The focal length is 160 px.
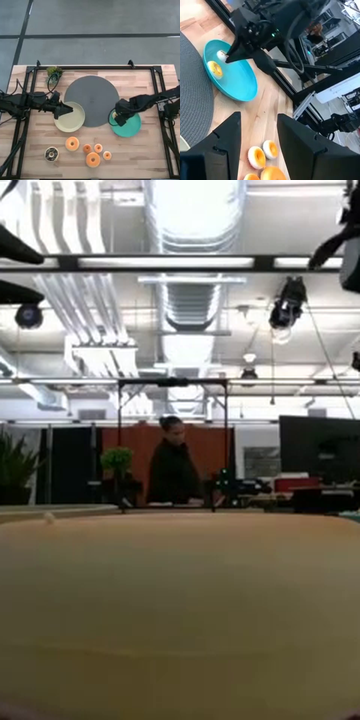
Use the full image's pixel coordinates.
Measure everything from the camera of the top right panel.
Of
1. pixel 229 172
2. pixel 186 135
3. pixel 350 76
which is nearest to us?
pixel 229 172

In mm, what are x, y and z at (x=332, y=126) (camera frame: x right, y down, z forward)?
(295, 178, 827)

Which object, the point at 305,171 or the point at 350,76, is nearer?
the point at 305,171

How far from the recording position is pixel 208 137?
0.067 meters

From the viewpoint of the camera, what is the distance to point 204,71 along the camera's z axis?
379 mm

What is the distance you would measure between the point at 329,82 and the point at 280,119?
2.050ft

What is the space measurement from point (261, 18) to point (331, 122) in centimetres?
65.3

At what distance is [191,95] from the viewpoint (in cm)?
31.4

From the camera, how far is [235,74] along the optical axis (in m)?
0.479

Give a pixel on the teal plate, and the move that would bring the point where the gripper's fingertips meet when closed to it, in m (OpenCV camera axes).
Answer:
(238,82), offset (-0.089, -0.041, 0.361)

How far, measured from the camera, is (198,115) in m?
0.306

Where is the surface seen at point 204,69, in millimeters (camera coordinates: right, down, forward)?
(-161, -50, 382)

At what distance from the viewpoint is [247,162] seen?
0.356 meters

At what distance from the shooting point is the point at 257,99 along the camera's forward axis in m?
0.524

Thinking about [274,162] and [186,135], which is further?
[274,162]

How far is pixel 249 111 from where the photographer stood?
1.498ft

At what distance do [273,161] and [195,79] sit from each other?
0.291m

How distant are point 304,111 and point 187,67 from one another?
59.1 centimetres
